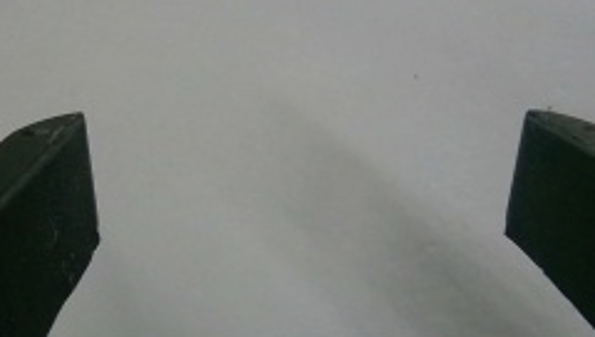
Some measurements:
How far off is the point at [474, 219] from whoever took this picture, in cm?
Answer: 14 cm
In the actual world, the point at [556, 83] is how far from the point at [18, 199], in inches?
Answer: 6 in
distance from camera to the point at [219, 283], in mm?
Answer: 152 mm
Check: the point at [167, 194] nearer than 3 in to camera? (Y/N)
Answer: N
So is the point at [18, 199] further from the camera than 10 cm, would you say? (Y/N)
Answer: N
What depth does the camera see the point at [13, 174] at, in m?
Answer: 0.08 m
